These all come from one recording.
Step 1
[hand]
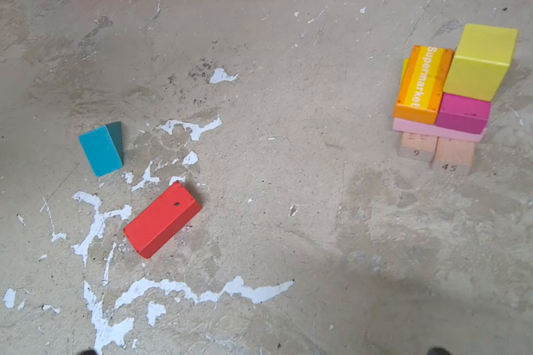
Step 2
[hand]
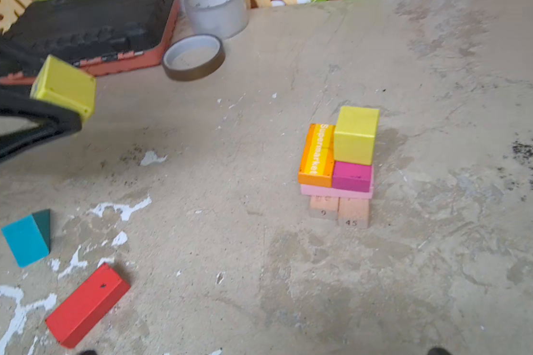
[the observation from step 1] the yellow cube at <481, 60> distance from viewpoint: 0.19 m
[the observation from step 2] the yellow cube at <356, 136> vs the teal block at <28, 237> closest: the yellow cube
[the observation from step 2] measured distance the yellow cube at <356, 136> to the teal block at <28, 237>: 0.31 m
